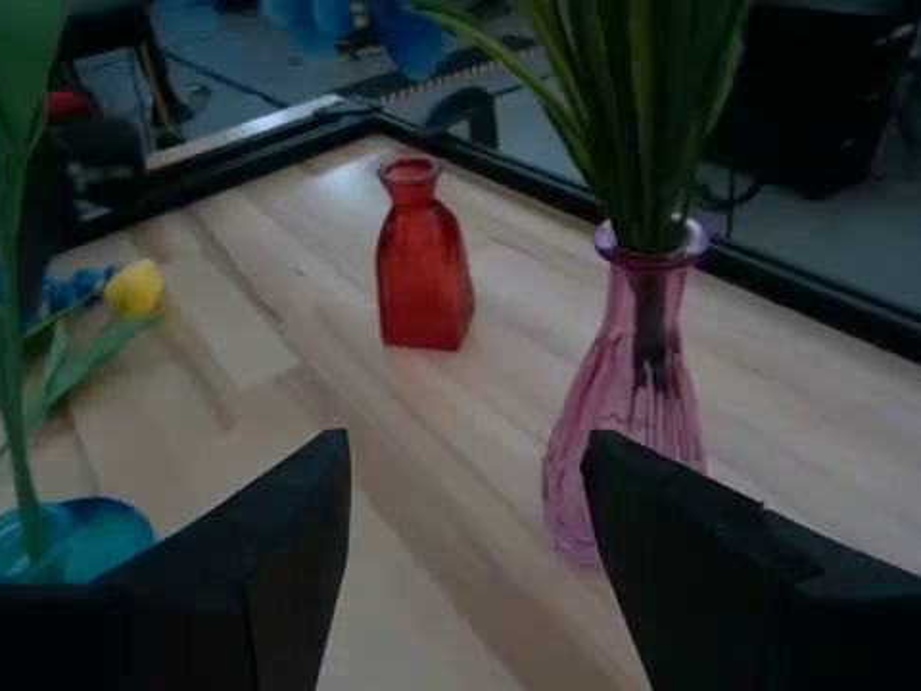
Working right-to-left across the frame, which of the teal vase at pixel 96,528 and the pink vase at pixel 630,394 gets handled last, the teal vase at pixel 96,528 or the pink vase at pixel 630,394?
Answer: the teal vase
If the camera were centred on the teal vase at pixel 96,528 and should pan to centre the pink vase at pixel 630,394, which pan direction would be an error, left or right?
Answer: left
